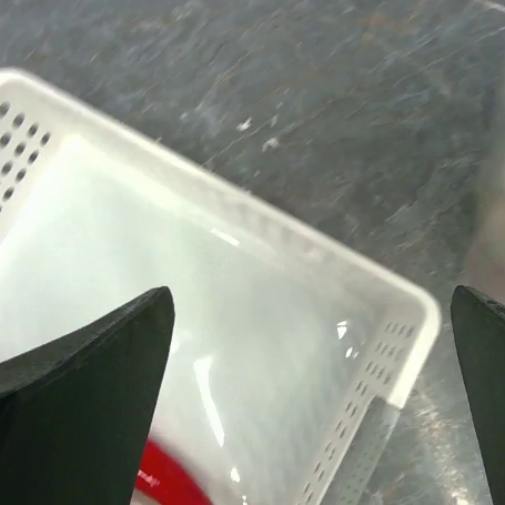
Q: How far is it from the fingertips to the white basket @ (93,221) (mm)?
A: It's 251 mm.
